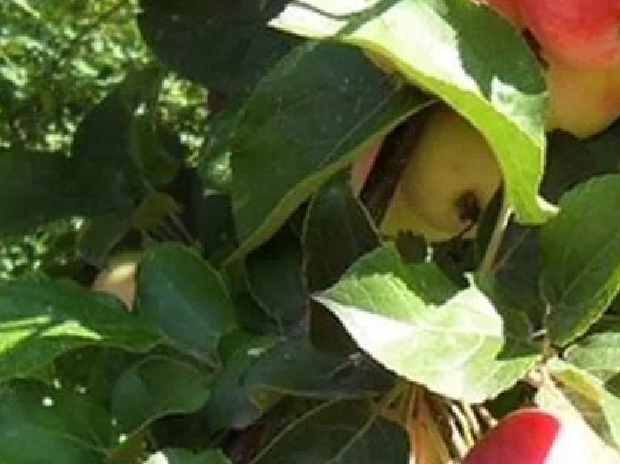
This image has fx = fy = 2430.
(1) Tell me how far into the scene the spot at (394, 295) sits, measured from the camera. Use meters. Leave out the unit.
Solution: 0.611
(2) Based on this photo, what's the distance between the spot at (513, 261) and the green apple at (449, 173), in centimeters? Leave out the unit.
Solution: 3.3
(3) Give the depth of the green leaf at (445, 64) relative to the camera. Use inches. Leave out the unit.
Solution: 23.5
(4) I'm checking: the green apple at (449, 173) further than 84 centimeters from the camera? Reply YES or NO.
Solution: NO
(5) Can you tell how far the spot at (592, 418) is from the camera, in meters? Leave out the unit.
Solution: 0.647
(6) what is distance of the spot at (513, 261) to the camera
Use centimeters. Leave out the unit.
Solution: 68.7
